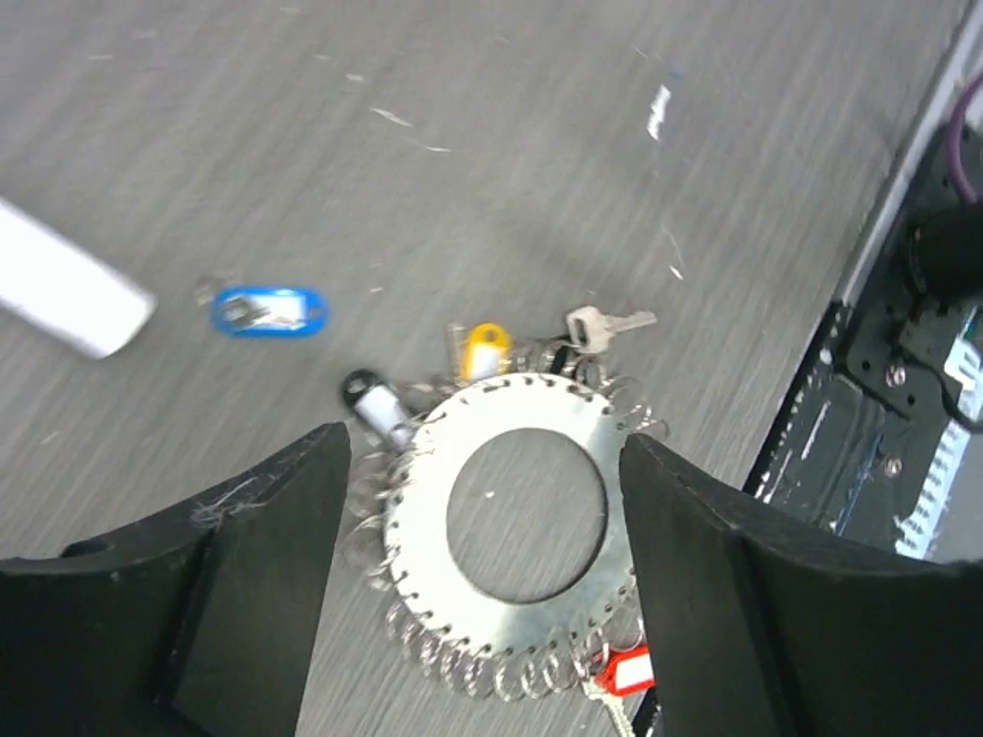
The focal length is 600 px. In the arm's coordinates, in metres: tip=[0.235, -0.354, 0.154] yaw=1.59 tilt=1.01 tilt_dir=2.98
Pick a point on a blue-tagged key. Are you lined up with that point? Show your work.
Blue-tagged key: at (243, 310)
Where the gripper would land if lowered straight down: (405, 436)
Error right in the image: about -0.073 m
Error up in the image: about 0.054 m
Image right, in the arm's axes = (cos(yaw), sin(yaw)) = (cos(1.59), sin(1.59)) = (-0.019, 1.000)
Image up, in the arm's axes = (-sin(yaw), cos(yaw)) = (-1.000, -0.019)
Move = error right * image right + error up * image up = -0.073 * (-0.019, 1.000) + 0.054 * (-1.000, -0.019) = (-0.053, -0.074) m
Target = tip + move = (0.235, -0.354) + (-0.053, -0.074) = (0.182, -0.428) m
Length of the move = sqrt((-0.053)^2 + (-0.074)^2) = 0.091 m
Lined up (within 0.02 m)? 0.091 >= 0.02, so no
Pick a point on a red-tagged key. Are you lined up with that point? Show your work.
Red-tagged key: at (630, 674)
Where the gripper would land if lowered straight down: (405, 436)
Error right in the image: about 0.116 m
Error up in the image: about -0.119 m
Image right, in the arm's axes = (cos(yaw), sin(yaw)) = (cos(1.59), sin(1.59)) = (-0.019, 1.000)
Image up, in the arm's axes = (-sin(yaw), cos(yaw)) = (-1.000, -0.019)
Move = error right * image right + error up * image up = 0.116 * (-0.019, 1.000) + (-0.119) * (-1.000, -0.019) = (0.117, 0.118) m
Target = tip + move = (0.235, -0.354) + (0.117, 0.118) = (0.352, -0.236) m
Length of the move = sqrt(0.117^2 + 0.118^2) = 0.166 m
Lined up (within 0.02 m)? 0.166 >= 0.02, so no
